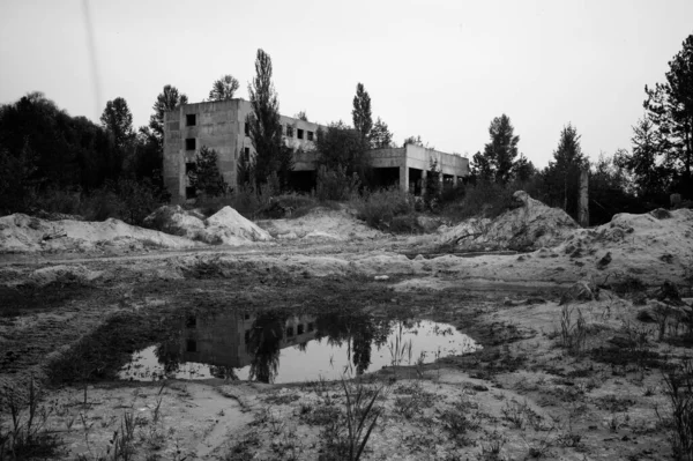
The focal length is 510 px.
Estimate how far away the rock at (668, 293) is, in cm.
556.8
